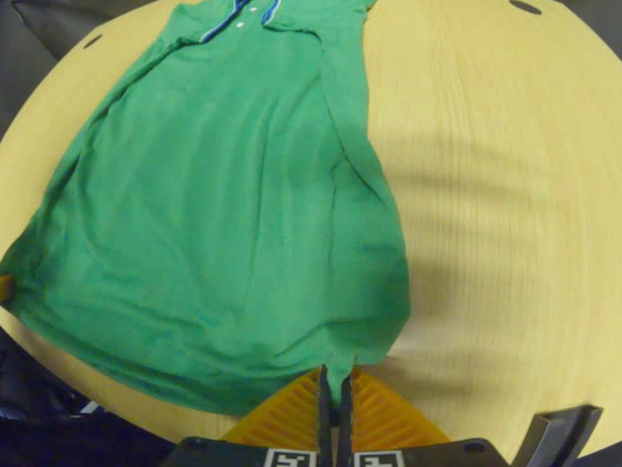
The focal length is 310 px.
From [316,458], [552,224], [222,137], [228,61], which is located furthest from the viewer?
[228,61]

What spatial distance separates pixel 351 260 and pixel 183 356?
119mm

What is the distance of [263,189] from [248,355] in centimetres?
11.0

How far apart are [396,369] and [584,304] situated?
12.9cm

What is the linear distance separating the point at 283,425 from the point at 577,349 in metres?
0.176

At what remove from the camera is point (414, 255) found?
0.158 meters

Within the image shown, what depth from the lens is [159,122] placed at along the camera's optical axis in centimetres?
21.9

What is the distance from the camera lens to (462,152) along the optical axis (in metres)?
0.171

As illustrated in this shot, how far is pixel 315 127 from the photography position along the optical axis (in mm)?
192

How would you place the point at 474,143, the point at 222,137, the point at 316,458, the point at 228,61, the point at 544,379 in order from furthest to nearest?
1. the point at 228,61
2. the point at 222,137
3. the point at 474,143
4. the point at 544,379
5. the point at 316,458

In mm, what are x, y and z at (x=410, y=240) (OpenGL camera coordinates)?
(55, -4, -161)

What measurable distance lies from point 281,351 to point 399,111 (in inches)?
7.45

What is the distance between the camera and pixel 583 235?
0.138m

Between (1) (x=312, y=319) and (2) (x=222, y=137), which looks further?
(2) (x=222, y=137)

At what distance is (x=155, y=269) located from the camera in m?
0.176

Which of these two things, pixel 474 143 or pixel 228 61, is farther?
pixel 228 61

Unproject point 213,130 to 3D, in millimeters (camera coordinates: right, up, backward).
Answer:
(-73, 86, -204)

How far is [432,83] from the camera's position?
19.4 centimetres

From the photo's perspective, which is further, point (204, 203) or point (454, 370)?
point (204, 203)

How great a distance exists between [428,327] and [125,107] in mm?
335

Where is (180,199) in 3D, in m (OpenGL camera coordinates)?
(-0.087, 0.026, -0.188)

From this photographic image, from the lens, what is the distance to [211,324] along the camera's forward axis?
0.525ft

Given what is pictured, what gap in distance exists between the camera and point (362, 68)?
8.11 inches
